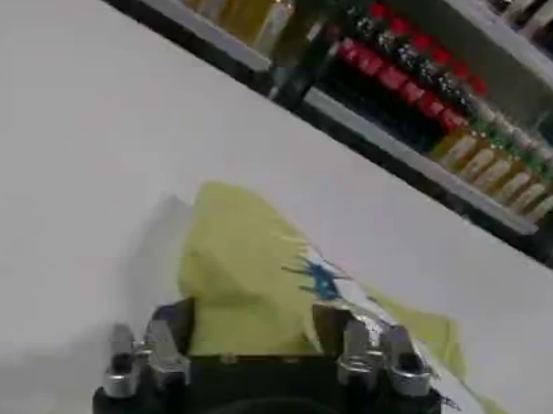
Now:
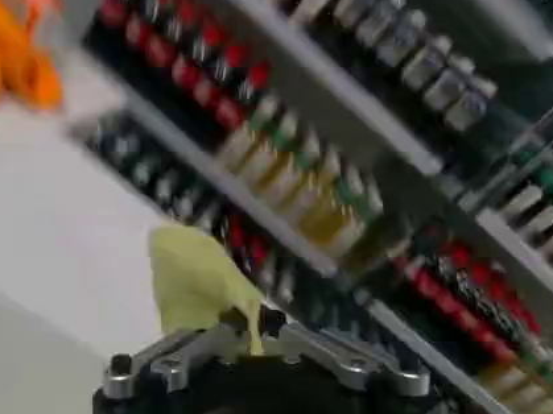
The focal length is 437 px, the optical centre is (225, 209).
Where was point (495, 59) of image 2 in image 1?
out of view
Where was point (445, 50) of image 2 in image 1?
out of view
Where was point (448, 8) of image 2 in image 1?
out of view
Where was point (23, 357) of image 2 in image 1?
out of view
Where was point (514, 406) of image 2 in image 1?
[466, 175]
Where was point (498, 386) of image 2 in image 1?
[449, 158]
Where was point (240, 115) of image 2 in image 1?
out of view
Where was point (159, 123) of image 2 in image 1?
out of view
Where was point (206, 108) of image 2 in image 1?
out of view
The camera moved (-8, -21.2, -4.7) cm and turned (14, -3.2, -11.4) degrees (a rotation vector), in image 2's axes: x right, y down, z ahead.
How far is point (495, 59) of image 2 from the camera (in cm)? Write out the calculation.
Match in image 1: out of view, so can't triangulate
Depth ~ 116.2 cm
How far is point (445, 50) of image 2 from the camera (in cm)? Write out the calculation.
Match in image 1: out of view, so can't triangulate
Depth ~ 98.3 cm
